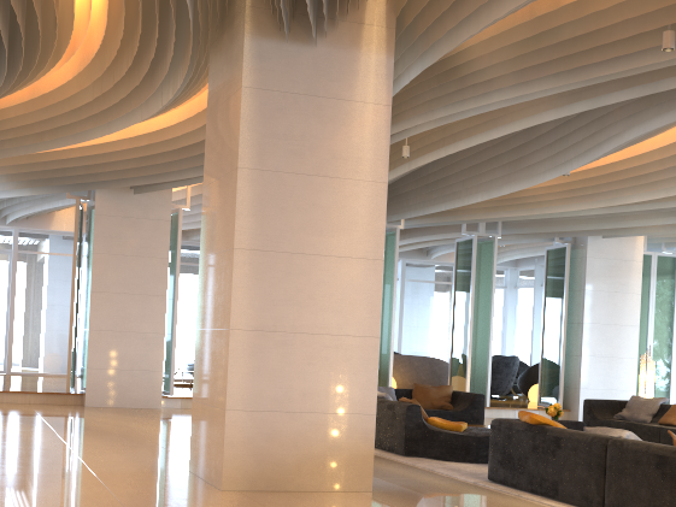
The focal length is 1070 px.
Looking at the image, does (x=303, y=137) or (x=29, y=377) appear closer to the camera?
(x=303, y=137)

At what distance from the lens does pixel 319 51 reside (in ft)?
28.3

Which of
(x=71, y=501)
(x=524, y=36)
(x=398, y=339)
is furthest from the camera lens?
(x=398, y=339)

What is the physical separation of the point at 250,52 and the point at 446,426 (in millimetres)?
4956

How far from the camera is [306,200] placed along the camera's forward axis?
27.8ft

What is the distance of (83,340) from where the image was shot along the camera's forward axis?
1781 cm

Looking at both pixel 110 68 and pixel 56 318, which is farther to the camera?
pixel 56 318

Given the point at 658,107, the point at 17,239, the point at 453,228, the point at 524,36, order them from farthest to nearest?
the point at 17,239
the point at 453,228
the point at 658,107
the point at 524,36

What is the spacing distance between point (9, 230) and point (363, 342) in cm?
1749

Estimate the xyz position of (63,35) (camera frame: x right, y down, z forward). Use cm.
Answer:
(-275, -217, 1086)

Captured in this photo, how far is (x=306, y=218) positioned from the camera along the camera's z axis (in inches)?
334

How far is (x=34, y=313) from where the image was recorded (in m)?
24.3

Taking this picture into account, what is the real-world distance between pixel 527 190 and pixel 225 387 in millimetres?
10162

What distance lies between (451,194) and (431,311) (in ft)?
35.5

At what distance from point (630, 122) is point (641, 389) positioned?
6.58m

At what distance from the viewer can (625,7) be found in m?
8.34

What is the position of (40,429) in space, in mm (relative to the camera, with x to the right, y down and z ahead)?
(-3567, 2103, 12611)

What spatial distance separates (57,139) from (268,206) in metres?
6.18

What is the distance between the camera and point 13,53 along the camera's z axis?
36.2 ft

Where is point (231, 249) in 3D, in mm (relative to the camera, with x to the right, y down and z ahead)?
(-824, -25, 8311)

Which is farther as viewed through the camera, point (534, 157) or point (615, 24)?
point (534, 157)

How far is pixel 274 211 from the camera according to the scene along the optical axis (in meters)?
8.39

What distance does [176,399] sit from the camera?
17922 millimetres
